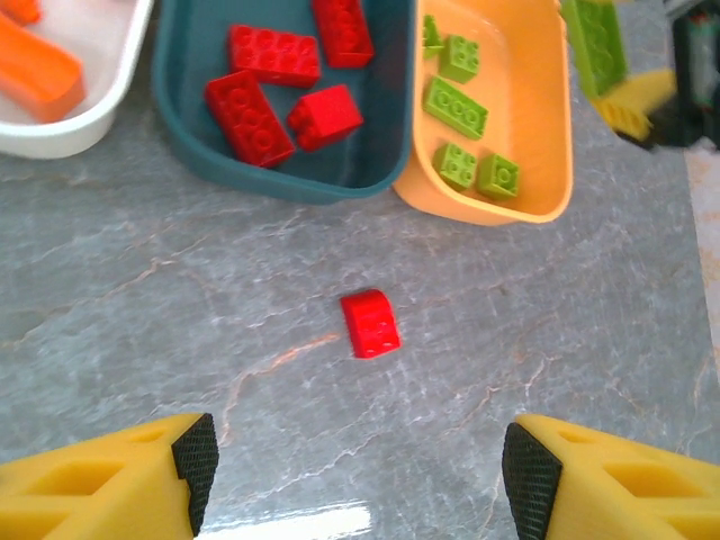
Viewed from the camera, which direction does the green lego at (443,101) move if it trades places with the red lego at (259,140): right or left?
Left.
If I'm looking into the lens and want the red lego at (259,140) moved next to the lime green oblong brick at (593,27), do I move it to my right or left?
Left.
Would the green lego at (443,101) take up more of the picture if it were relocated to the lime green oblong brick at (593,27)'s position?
Yes.
